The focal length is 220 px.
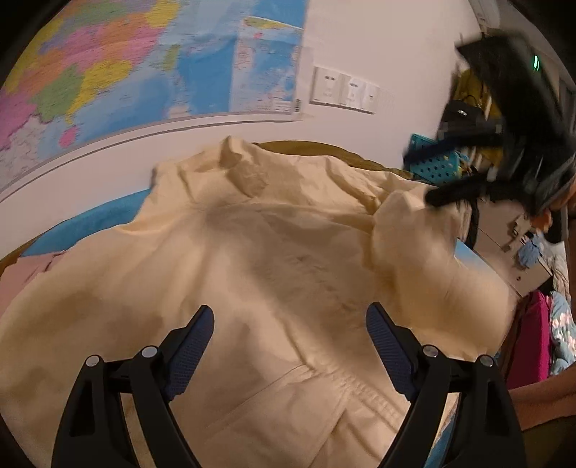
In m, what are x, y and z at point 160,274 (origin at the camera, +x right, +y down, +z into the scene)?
(-0.143, 0.030, 0.221)

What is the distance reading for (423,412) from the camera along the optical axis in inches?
1.59

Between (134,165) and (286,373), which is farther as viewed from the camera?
(134,165)

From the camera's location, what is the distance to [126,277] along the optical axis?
0.194 metres

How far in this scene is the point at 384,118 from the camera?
1.868 feet

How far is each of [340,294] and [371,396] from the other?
0.119 meters

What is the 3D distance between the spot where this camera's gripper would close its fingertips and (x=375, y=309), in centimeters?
5.4

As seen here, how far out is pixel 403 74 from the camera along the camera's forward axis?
484 mm

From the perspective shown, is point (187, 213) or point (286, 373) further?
point (187, 213)

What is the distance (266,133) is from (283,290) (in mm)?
314

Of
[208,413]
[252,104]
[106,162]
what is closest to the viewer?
[208,413]

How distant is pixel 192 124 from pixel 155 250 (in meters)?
0.212

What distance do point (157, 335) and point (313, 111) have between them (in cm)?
49.1

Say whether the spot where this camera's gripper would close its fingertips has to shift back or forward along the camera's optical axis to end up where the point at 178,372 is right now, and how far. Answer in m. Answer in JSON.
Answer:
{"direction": "back", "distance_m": 0.063}

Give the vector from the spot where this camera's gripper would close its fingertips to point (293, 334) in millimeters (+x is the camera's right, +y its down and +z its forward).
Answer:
(6, 49, 73)

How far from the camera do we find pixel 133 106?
217mm

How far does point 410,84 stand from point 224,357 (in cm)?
90.1

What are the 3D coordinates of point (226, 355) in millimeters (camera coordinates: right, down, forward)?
(-53, 94, 173)

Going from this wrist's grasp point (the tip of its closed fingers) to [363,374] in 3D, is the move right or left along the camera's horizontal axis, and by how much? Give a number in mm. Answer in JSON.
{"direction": "right", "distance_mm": 74}

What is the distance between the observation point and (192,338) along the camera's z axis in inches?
3.25

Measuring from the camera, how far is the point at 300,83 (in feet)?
1.174

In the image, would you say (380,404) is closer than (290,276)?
Yes

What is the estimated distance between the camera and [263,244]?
29.2 centimetres

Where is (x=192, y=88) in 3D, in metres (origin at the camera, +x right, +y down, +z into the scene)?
(-0.147, -0.248, 0.257)

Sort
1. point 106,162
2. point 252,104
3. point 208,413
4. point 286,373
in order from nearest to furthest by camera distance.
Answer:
1. point 208,413
2. point 286,373
3. point 106,162
4. point 252,104

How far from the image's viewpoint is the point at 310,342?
0.200m

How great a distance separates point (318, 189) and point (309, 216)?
0.219 feet
